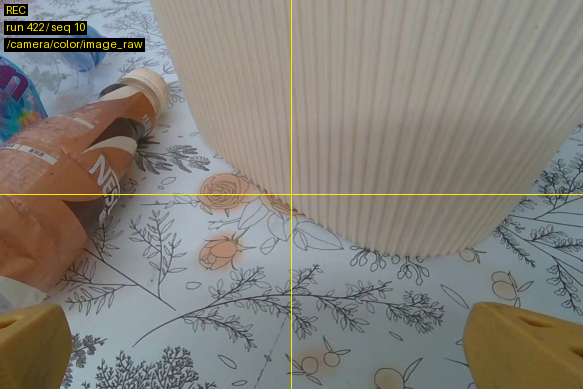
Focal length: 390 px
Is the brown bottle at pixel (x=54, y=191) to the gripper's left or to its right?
left
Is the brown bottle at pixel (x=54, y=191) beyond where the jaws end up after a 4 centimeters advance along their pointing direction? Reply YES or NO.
YES.
